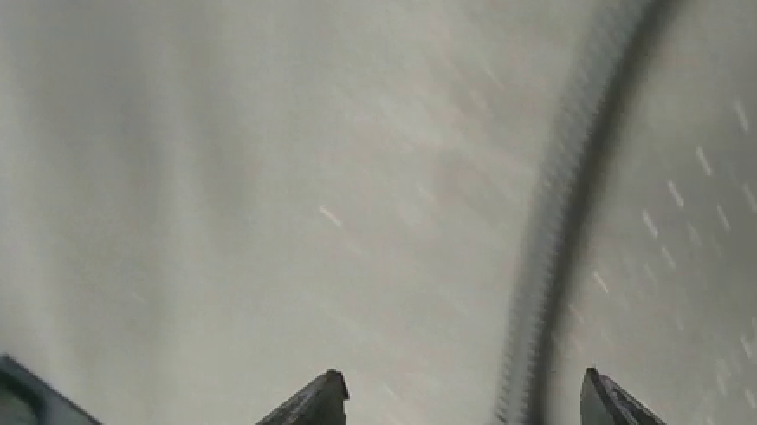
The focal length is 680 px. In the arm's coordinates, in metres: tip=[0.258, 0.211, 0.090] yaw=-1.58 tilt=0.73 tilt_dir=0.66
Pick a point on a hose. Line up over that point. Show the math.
Hose: pixel (534, 309)
Where the gripper would land: (588, 290)
Gap right in the image ~ -0.015 m
Gap up in the image ~ -0.006 m
Image right, in the arm's axes = (cos(yaw), sin(yaw)) = (cos(-1.58), sin(-1.58)) = (-0.009, -1.000)
Image up, in the arm's axes = (-sin(yaw), cos(yaw)) = (1.000, -0.009)
Move = gap right * image right + gap up * image up = -0.015 * (-0.009, -1.000) + (-0.006) * (1.000, -0.009) = (-0.006, 0.015) m
Goal = tip + move = (0.258, 0.211) + (-0.006, 0.015) = (0.252, 0.226) m
Length of the move = sqrt((-0.006)**2 + 0.015**2) = 0.016 m
Already lined up (within 0.02 m)? 0.016 < 0.02, so yes
